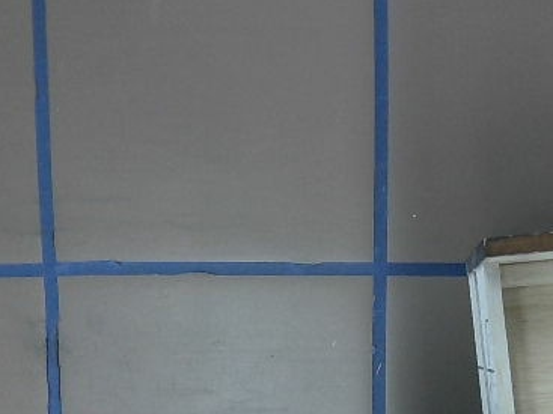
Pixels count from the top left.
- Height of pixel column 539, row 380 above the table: 11.2 centimetres
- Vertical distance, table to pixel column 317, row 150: 0.0 centimetres
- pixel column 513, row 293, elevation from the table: 10.8 centimetres
